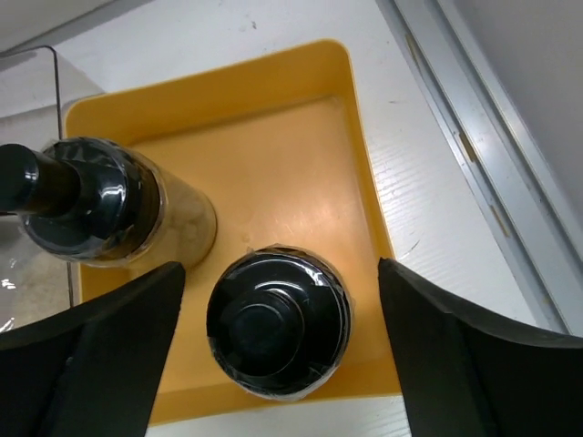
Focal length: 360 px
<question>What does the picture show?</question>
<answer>A gripper's two dark fingers are above a yellow-orange tray holding two black-topped, bottle-like objects on a white surface, with a metal rail to the right.</answer>
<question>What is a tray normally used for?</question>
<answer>A tray is normally used for holding or carrying things.</answer>
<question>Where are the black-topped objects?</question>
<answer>The two black-topped objects are in the yellow-orange tray.</answer>
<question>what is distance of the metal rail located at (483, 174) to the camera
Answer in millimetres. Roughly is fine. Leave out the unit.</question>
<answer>253</answer>
